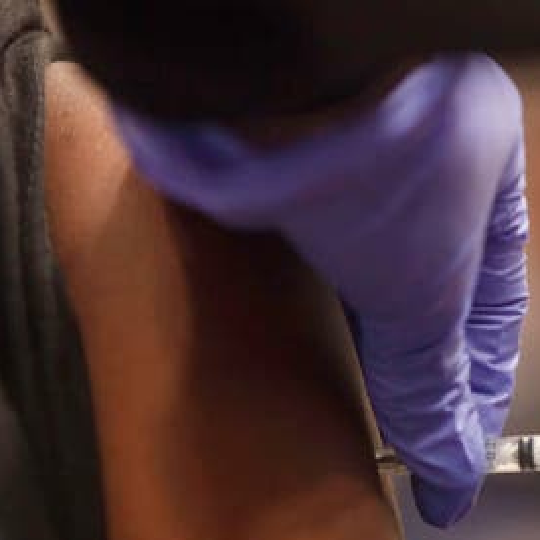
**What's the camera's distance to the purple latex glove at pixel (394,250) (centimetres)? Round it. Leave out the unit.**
38

